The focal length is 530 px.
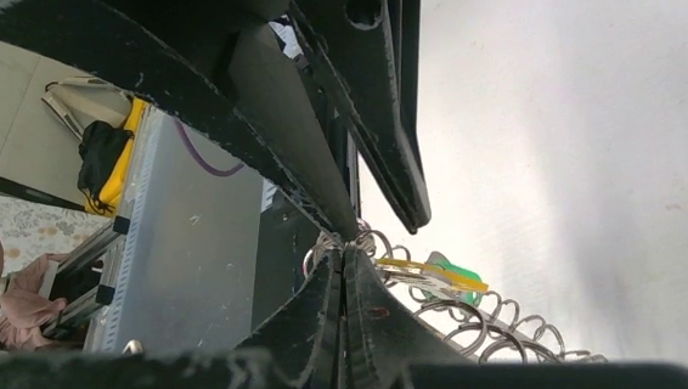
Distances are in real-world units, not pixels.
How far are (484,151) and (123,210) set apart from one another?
2.418ft

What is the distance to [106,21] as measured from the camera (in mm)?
96

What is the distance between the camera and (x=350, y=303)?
102 mm

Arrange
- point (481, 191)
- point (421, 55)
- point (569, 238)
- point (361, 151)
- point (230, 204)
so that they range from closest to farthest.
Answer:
point (361, 151) → point (569, 238) → point (481, 191) → point (421, 55) → point (230, 204)

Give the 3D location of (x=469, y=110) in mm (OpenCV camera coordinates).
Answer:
(101, -68, 419)

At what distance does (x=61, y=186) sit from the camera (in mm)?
2647

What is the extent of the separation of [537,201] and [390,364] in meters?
0.299

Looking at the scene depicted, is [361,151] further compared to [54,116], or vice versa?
[54,116]

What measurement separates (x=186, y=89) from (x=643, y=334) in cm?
26.2

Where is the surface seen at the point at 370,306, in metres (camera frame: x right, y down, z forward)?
(0.005, 0.021, 0.098)

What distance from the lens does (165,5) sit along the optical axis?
0.109 m

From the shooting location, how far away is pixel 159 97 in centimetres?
11.9

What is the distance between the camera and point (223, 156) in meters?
0.719

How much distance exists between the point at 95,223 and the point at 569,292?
8.486ft

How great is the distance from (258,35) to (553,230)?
0.815 feet

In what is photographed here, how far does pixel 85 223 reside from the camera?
8.242 ft

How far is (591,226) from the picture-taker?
0.311 metres

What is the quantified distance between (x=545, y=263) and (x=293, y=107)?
9.02 inches

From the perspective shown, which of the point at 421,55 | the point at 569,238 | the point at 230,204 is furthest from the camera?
the point at 230,204

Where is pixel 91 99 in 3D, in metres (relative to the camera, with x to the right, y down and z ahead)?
(-1.289, -0.488, 2.687)

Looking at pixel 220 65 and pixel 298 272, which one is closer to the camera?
pixel 220 65

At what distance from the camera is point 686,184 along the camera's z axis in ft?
0.923

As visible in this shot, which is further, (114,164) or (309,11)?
(114,164)
